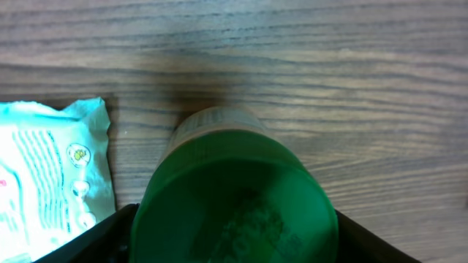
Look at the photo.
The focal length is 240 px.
1. Work out whether, in its camera frame, the gripper shifts up or down to point straight at the green lid at (236, 207).
A) up
B) down
A
2. What depth does the camera see the green lid at (236, 207) at?
A) 6.3 cm
B) 4.1 cm
C) 2.7 cm
D) 9.7 cm
A
